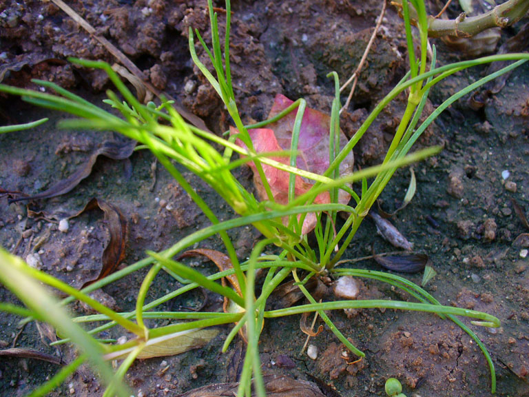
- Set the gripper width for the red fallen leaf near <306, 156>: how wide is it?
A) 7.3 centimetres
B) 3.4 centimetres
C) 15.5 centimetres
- B
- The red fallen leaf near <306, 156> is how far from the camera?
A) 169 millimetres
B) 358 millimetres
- A
